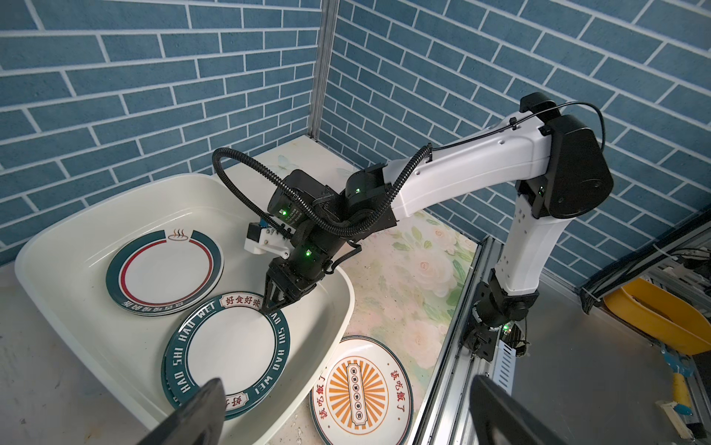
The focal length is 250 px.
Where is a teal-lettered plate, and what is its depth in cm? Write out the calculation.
Position in the image: (230, 343)
Edges: (187, 318), (268, 391)
Apparent size = sqrt((268 - 187)^2 + (391 - 318)^2) = 109 px
Actual size ≈ 17.8 cm
Distance from the camera = focal length * actual size / apparent size = 250 * 17.8 / 109 = 40.8 cm
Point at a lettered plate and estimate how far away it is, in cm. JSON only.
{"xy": [361, 393], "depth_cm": 43.1}
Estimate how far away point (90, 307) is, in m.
0.406
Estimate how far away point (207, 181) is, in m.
0.534
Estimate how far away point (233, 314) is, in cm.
44.0
